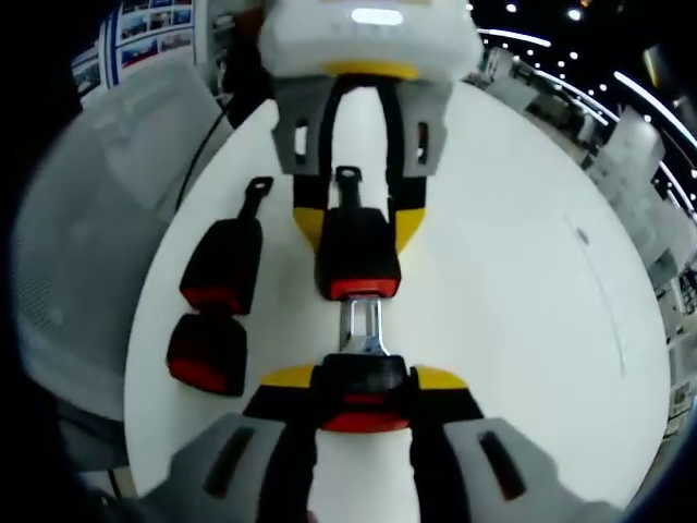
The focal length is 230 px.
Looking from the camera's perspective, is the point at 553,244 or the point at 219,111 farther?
the point at 219,111

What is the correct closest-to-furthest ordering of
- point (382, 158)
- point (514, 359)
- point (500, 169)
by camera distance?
point (514, 359) → point (382, 158) → point (500, 169)

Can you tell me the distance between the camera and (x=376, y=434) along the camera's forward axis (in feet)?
0.374

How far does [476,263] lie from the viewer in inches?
7.66

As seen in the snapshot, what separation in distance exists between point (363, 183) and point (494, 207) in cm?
17.0

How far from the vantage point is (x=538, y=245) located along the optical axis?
22.3 cm

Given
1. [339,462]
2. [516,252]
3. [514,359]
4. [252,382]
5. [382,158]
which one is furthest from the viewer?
[382,158]

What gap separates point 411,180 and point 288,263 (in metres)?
0.110

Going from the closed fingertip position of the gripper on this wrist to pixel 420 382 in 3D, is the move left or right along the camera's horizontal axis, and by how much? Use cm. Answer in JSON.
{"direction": "right", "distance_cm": 2.4}

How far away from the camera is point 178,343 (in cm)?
10.0

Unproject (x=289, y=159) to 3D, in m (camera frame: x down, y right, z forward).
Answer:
(-0.060, -0.037, 0.115)

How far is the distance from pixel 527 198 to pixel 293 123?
0.358 metres

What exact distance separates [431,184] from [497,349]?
0.642 ft

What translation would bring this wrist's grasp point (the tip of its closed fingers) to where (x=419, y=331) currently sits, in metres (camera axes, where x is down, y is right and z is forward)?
(-0.016, 0.041, 0.029)

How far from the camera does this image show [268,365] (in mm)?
132

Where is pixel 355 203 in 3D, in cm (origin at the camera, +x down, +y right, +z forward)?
(-5.7, 0.0, 20.2)

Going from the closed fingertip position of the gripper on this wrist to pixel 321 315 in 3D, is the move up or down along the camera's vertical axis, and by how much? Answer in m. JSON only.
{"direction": "up", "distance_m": 0.028}

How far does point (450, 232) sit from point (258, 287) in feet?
0.590

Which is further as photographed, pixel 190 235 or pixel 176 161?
pixel 176 161

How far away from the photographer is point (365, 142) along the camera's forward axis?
29.8 centimetres

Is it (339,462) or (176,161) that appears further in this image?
(176,161)

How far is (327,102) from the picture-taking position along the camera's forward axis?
92mm

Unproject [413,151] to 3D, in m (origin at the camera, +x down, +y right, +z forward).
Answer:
(-0.064, 0.032, 0.114)

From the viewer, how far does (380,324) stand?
151 mm

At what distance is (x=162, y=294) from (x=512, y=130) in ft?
3.048

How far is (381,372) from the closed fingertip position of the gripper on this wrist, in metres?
0.022

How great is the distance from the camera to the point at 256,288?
0.526ft
